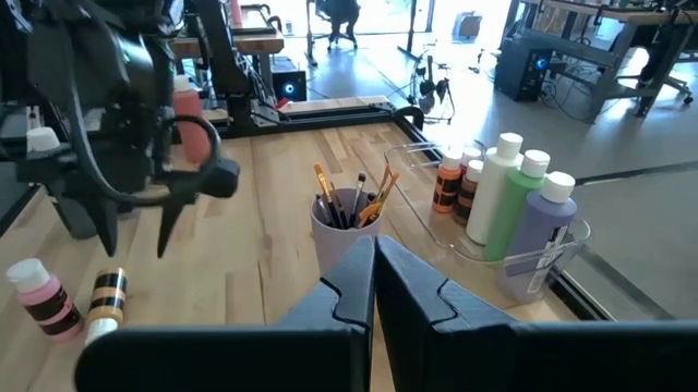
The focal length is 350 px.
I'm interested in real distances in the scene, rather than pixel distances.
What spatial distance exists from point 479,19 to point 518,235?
520.5 cm

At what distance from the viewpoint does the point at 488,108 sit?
10.146 ft

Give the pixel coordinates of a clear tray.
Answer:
(496, 267)

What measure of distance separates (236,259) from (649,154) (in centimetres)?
302.7

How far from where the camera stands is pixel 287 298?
433 millimetres

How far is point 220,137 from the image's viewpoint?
789 millimetres

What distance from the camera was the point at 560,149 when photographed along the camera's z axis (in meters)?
2.49

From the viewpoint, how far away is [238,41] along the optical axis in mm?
1596

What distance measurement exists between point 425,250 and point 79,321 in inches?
17.04

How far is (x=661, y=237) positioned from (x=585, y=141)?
1.08m

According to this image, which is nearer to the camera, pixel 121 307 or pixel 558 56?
pixel 121 307

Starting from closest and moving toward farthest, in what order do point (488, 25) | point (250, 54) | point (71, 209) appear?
point (71, 209) < point (250, 54) < point (488, 25)

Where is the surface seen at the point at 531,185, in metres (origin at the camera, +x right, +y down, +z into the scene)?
(0.210, -0.009, 0.398)

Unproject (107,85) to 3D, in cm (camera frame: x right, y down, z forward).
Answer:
(-17.1, -7.7, 24.9)

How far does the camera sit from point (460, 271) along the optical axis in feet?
1.56

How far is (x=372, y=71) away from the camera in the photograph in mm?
3815

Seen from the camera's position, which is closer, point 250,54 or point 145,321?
point 145,321

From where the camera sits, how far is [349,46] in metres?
4.70
